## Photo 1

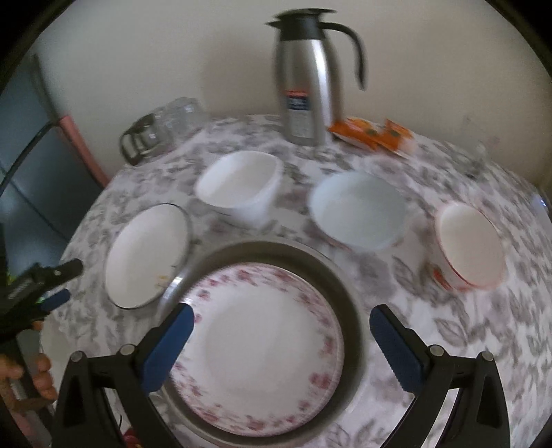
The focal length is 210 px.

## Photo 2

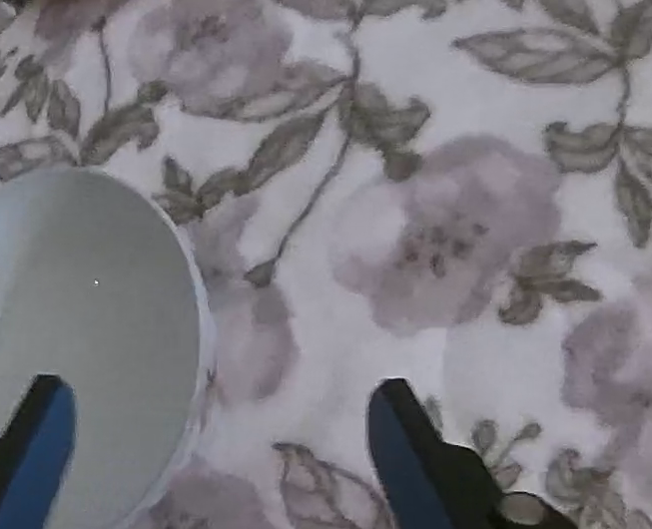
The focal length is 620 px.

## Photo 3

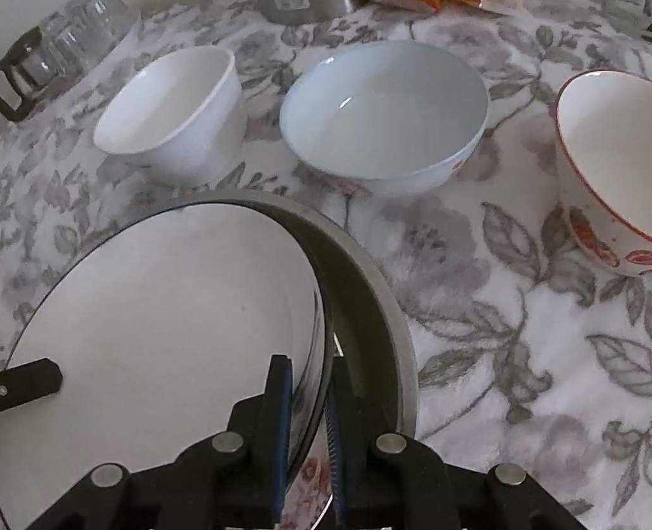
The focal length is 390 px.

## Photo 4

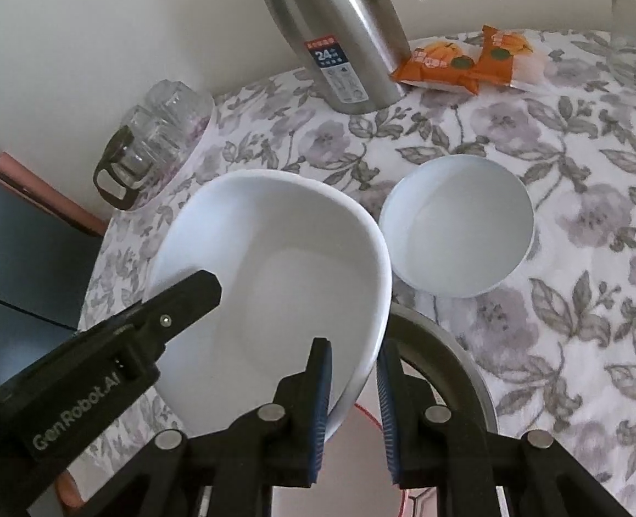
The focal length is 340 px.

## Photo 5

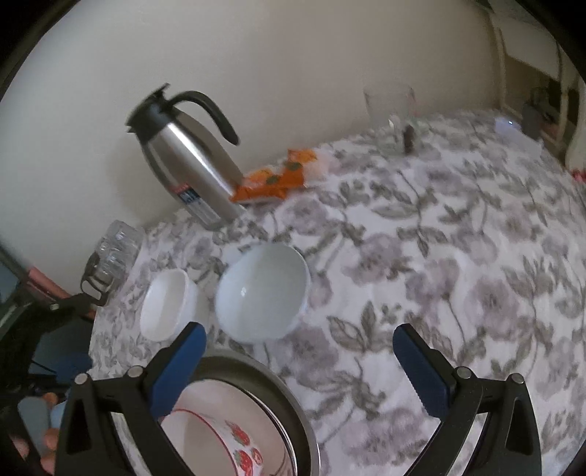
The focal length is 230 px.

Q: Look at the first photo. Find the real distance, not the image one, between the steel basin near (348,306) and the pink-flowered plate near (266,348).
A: 0.097 metres.
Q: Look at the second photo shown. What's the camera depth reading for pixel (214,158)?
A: 0.223 metres.
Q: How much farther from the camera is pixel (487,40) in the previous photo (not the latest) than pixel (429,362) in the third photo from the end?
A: 0.104 metres.
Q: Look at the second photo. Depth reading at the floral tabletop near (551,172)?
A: 0.194 metres.
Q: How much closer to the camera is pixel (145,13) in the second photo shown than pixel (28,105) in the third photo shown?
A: 0.190 metres.
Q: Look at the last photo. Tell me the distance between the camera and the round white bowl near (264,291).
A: 0.272 metres.
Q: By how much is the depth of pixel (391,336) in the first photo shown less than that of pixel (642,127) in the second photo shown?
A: 0.113 metres.
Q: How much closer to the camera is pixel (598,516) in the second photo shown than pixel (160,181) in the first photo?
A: 0.250 metres.
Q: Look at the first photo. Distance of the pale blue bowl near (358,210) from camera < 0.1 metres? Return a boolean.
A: False
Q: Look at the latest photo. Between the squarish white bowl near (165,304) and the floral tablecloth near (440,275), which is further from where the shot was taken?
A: The squarish white bowl.
